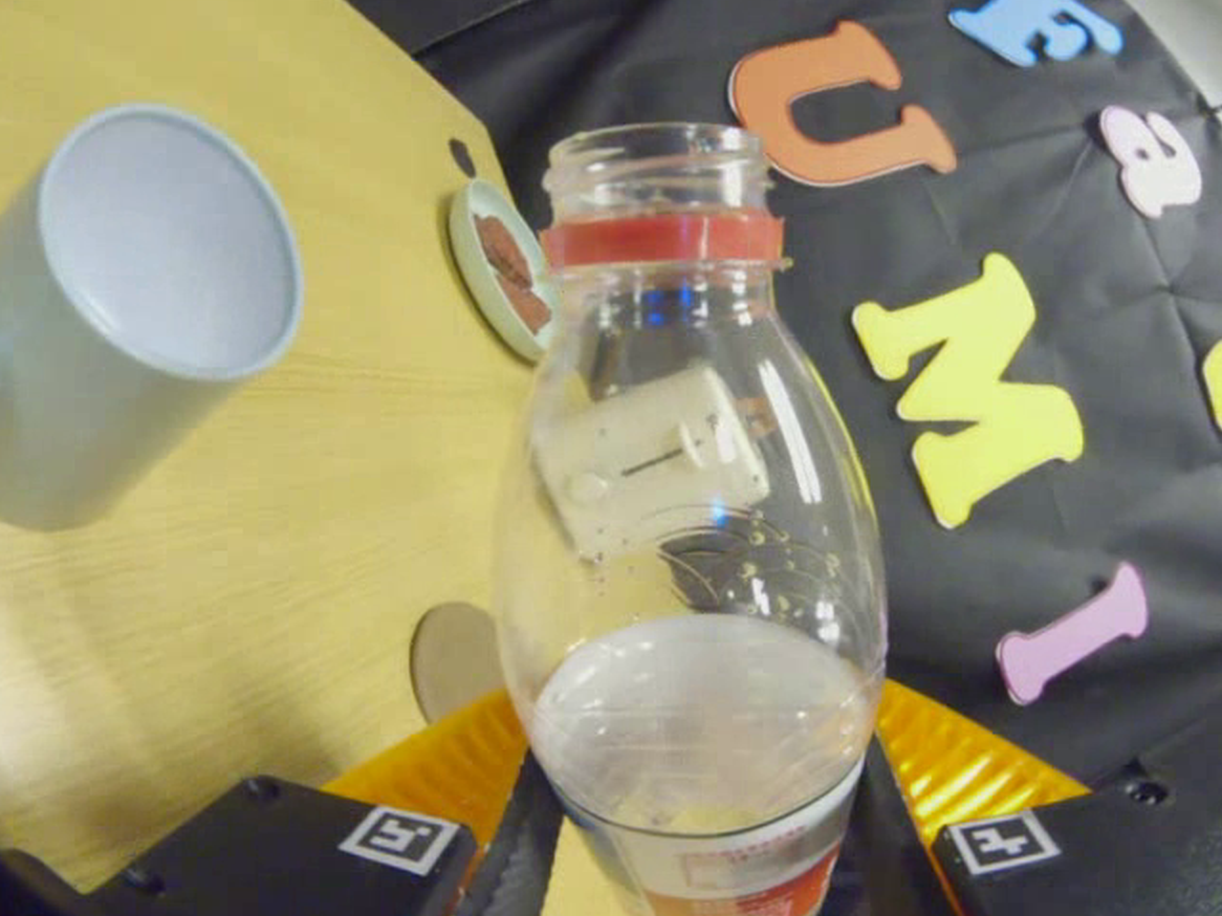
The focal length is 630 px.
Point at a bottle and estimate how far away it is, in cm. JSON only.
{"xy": [691, 544], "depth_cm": 8.5}
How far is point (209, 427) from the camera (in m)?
0.220
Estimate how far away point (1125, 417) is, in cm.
84.1
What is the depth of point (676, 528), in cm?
8.5
